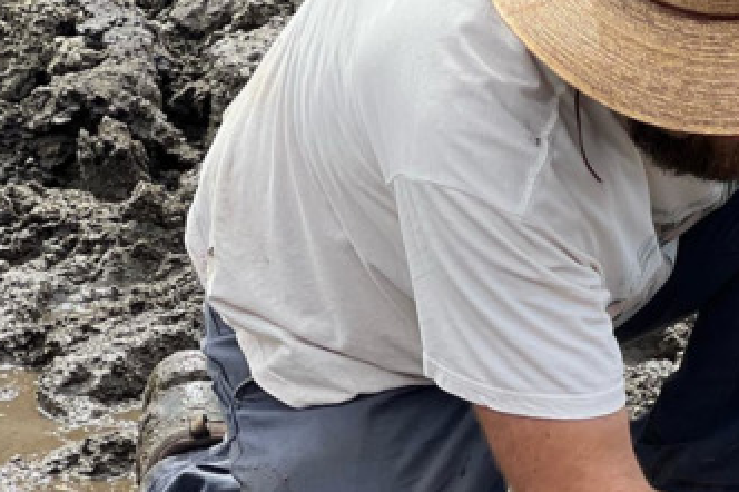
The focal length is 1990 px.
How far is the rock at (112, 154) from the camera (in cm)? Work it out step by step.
Opposite edges: (112, 118), (112, 201)
Real span ~ 20.6 cm
Span in pixels = 201 - 118 = 83 px
Depth = focal length * real span / span in pixels = 1990 * 20.6 / 83 = 493.9 cm
